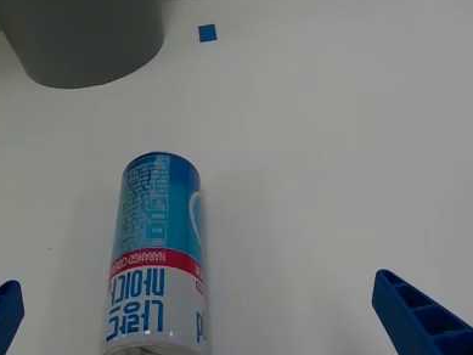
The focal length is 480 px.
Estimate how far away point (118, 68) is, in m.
0.472
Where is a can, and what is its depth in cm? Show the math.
Pixel: (157, 272)
Endpoints: (111, 267), (204, 278)
Span in the image = sqrt((204 - 111)^2 + (278 - 267)^2) = 94 px
Real span: about 5.0 cm
Distance from the camera = focal length * real span / span in the image = 480 * 5.0 / 94 = 25.5 cm
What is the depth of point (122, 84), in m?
0.472
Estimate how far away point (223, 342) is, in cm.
26.1
